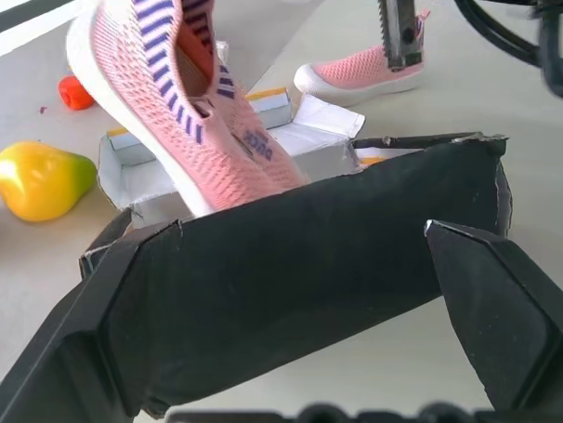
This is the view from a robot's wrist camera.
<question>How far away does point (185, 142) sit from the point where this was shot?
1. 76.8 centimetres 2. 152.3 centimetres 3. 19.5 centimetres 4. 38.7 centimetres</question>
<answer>3. 19.5 centimetres</answer>
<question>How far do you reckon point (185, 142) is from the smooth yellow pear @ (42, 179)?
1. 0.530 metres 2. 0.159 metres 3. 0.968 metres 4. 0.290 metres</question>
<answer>2. 0.159 metres</answer>
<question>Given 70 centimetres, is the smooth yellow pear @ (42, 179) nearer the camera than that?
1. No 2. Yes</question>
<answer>2. Yes</answer>
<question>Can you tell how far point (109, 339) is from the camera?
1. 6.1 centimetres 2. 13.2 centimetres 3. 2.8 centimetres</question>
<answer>1. 6.1 centimetres</answer>
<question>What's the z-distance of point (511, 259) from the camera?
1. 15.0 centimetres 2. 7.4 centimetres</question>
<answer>2. 7.4 centimetres</answer>
